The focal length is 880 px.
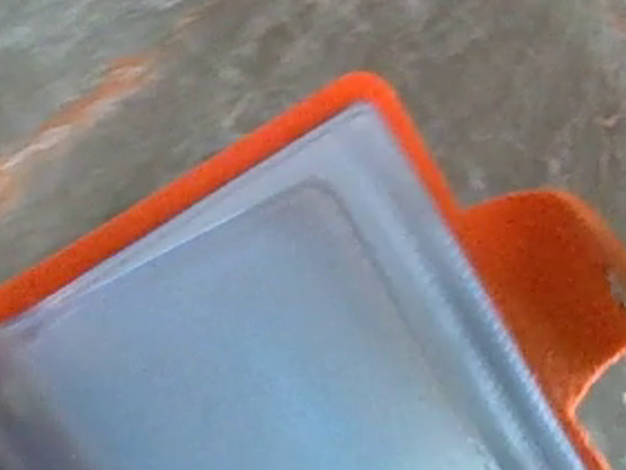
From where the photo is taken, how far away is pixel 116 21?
0.154 m

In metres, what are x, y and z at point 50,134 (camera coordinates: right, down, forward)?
(-0.041, -0.016, 0.139)

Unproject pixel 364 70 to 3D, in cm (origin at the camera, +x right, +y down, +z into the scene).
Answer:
(1.1, -3.7, 19.4)

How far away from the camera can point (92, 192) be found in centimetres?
14.2

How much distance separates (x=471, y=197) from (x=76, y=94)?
0.324 feet

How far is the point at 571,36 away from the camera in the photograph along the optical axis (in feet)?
0.854

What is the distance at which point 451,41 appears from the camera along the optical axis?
218mm

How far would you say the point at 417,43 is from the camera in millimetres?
209

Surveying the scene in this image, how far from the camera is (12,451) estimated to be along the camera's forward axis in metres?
0.118

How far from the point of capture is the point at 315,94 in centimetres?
18.1

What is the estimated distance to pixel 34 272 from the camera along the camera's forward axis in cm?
13.1

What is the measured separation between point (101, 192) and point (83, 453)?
44 millimetres

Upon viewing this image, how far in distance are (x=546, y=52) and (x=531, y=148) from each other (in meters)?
0.036

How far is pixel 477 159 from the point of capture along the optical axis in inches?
8.35

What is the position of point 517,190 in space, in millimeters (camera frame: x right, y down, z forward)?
(52, -11, 220)
